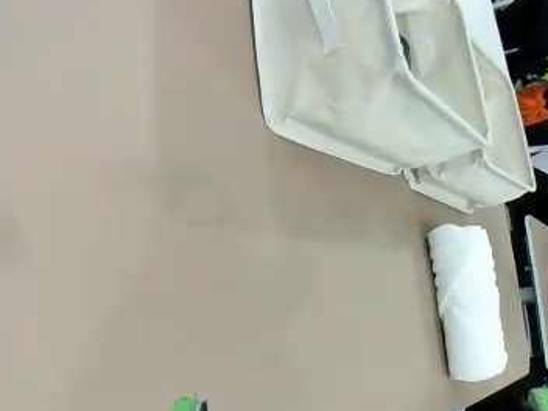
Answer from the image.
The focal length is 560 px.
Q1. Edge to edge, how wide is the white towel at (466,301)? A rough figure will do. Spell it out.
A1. Nine centimetres.

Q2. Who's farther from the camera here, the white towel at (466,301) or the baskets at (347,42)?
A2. The white towel.

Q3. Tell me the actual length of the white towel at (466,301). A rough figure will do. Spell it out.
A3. Twenty-one centimetres.

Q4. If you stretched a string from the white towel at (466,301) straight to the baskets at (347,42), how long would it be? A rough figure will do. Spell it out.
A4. Forty centimetres.

